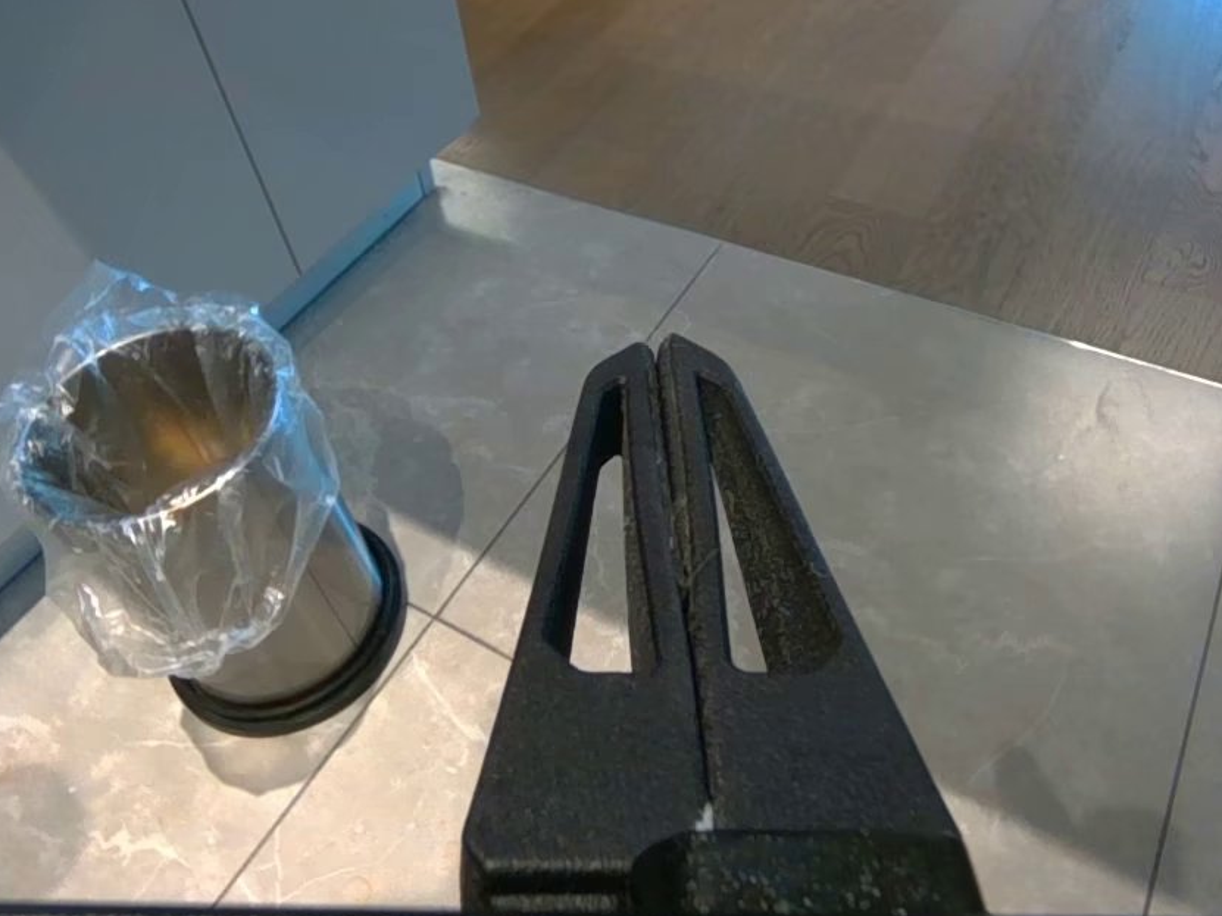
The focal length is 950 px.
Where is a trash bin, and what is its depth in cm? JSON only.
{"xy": [194, 510], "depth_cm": 63.0}
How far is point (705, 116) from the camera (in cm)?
136.2
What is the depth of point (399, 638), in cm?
87.0
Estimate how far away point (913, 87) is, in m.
1.357
